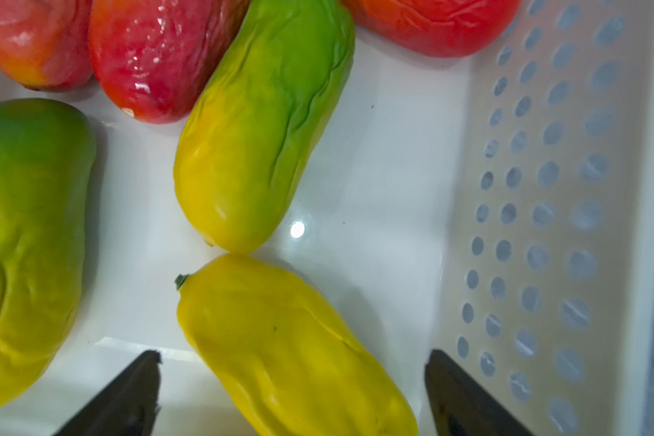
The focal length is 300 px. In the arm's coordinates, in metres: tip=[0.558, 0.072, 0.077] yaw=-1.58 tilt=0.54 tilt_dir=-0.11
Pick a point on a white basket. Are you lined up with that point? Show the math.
White basket: pixel (506, 270)
Where the gripper would land: (292, 339)
Offset right in the picture ≈ 0.087 m
Offset up in the picture ≈ 0.025 m
Picture right, in the arm's axes = (cos(yaw), sin(yaw)) = (cos(-1.58), sin(-1.58)) = (-0.009, -1.000)
Picture up, in the arm's axes = (-sin(yaw), cos(yaw)) = (1.000, -0.009)
Move = offset right × picture right + offset up × picture up = 0.087 × (-0.009, -1.000) + 0.025 × (1.000, -0.009) = (0.024, -0.087) m
Target = tip + move = (0.558, 0.072) + (0.024, -0.087) = (0.582, -0.015) m
Length of the move = √(0.024² + (-0.087)²) = 0.090 m
Lined up (within 0.02 m)? 0.090 ≥ 0.02, so no
